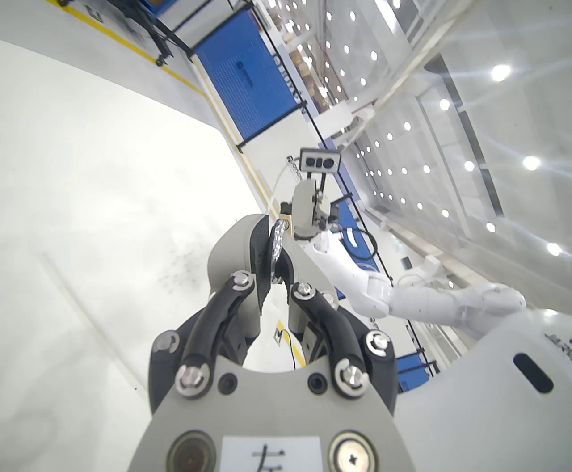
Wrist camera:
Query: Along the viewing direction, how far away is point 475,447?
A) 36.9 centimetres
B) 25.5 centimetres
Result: B
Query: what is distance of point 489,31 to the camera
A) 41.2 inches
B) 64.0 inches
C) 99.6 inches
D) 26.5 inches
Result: C
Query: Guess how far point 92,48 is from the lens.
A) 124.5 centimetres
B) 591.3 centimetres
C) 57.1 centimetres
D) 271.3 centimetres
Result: A
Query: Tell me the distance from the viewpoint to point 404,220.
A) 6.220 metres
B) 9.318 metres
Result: A
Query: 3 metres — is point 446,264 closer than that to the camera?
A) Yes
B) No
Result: B
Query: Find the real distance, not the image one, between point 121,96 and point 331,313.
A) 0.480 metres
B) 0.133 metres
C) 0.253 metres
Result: A
